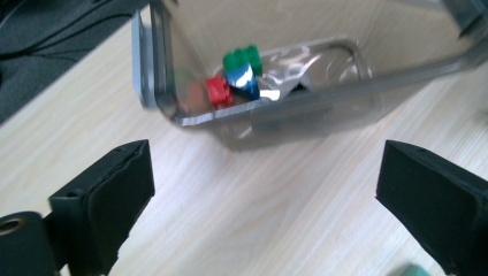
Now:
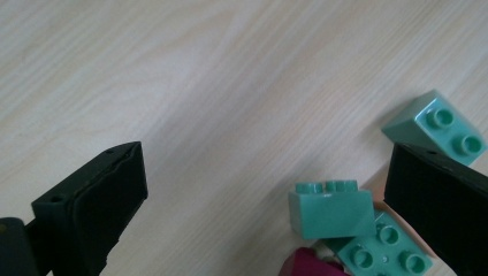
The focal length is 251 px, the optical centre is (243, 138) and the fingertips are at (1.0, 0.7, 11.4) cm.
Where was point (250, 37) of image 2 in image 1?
[300, 219]
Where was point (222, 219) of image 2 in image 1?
out of view
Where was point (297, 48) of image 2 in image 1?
[329, 228]
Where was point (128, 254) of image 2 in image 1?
out of view
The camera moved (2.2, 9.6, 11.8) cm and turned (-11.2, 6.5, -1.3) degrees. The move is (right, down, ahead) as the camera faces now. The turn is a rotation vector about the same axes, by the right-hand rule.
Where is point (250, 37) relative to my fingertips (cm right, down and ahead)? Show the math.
Same point in image 1: (300, 219)
Lens distortion: small
Without the rotation = (300, 219) rotated by (11.2, -6.5, 1.3) degrees = (268, 167)
Shift in y = 167 − 37 = 130 px
Pixels from centre = 167 − 138 = 29 px
Depth = (focal length × move down − pixels from centre × move ahead) / shift = (251 × 9.6 − 29 × 11.8) / 130 = (2409.6 − 342.2) / 130 = 2067.4 / 130 = 15.9 cm
Right of the camera = (x − centre x) × depth / focal length = (250 − 243) × 15.9 / 251 = 0.4 cm
Down from the camera = (y − centre y) × depth / focal length = (37 − 138) × 15.9 / 251 = -6.4 cm
From the fingertips = (right, down, depth) − fingertips = (0.4, -6.4, 15.9) − (1.0, 0.7, 11.4) = (-0.6, -7.1, 4.5) cm
Between the fingers? no
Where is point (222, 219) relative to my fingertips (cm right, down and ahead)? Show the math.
Same point in image 1: out of view, so can't triangulate
Depth ≈ 13.9 cm
Right of the camera = (x − centre x) × depth / focal length = (222 − 243) × 13.9 / 251 = -1.2 cm
Down from the camera = (y − centre y) × depth / focal length = (219 − 138) × 13.9 / 251 = 4.5 cm
From the fingertips = (right, down, depth) − fingertips = (-1.2, 4.5, 13.9) − (1.0, 0.7, 11.4) = (-2.2, 3.8, 2.5) cm
Between the fingers? no
